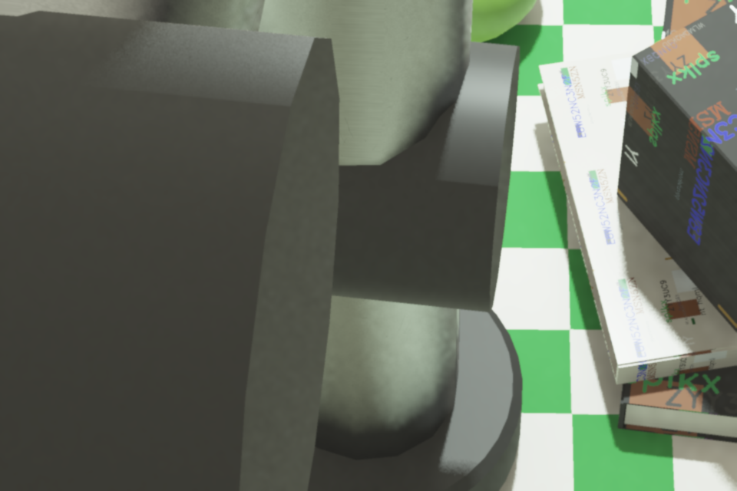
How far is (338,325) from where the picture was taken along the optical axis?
0.907 m

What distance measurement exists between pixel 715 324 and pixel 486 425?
10.1 centimetres

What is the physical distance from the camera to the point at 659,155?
99.5cm

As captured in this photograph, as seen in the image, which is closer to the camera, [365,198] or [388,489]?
[365,198]

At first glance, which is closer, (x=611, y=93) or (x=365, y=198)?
(x=365, y=198)

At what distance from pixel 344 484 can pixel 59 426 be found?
25.94 inches

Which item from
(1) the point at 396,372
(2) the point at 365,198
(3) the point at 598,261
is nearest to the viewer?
(2) the point at 365,198

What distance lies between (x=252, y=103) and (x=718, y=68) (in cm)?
65.2

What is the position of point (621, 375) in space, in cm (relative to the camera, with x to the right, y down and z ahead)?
(9.9, 5.1, 101.2)

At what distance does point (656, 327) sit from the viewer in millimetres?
1016

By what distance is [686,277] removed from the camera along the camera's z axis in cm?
102.8

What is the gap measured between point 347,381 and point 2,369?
61.7cm

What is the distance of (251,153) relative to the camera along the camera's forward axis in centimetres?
33.0

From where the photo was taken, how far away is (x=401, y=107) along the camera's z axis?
2.704 feet

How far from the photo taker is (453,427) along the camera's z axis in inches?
39.06

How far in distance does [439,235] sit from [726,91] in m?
0.173

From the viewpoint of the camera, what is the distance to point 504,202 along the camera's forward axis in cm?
89.2

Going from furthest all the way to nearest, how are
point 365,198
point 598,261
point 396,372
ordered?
point 598,261
point 396,372
point 365,198

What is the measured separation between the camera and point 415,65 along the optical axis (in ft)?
2.672

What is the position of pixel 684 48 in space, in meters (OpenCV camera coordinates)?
(0.119, -0.074, 0.974)

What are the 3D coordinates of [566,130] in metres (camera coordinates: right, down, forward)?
(0.082, -0.048, 1.069)
